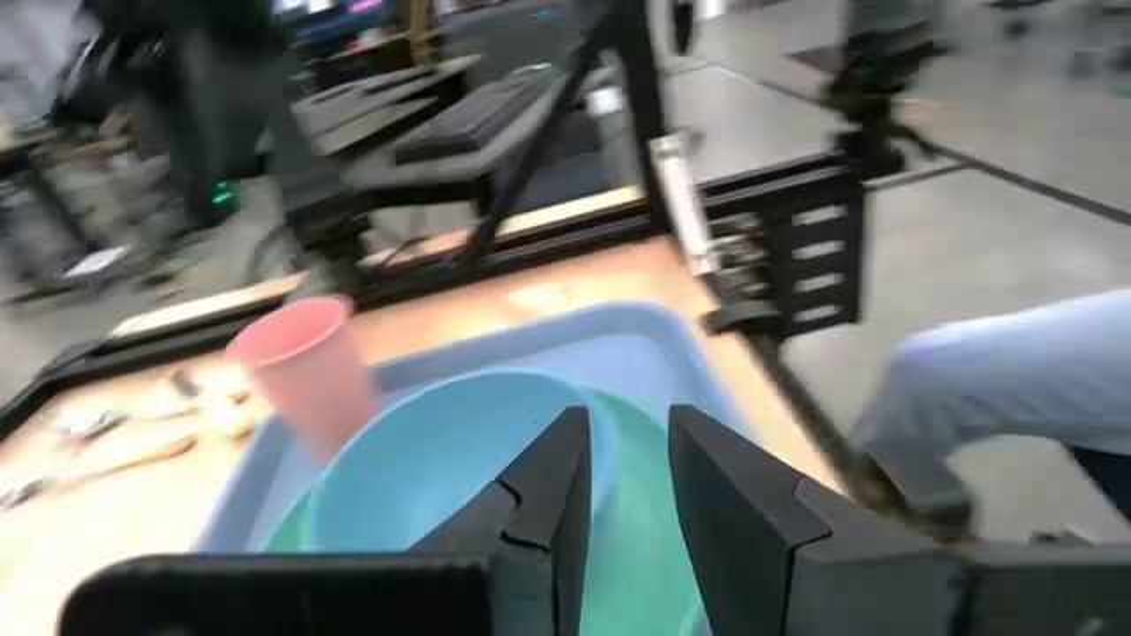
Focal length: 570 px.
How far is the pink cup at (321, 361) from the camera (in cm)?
38.7
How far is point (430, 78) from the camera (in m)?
1.209
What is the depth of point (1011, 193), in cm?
225.9
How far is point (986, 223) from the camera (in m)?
2.113
